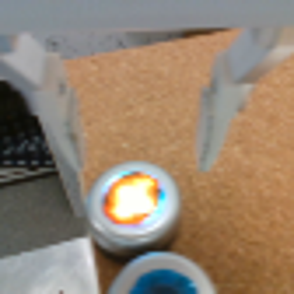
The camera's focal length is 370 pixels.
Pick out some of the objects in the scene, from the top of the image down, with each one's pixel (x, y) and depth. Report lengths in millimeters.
- silver metal tin: [113, 239], 244 mm
- white and blue container: [155, 271], 224 mm

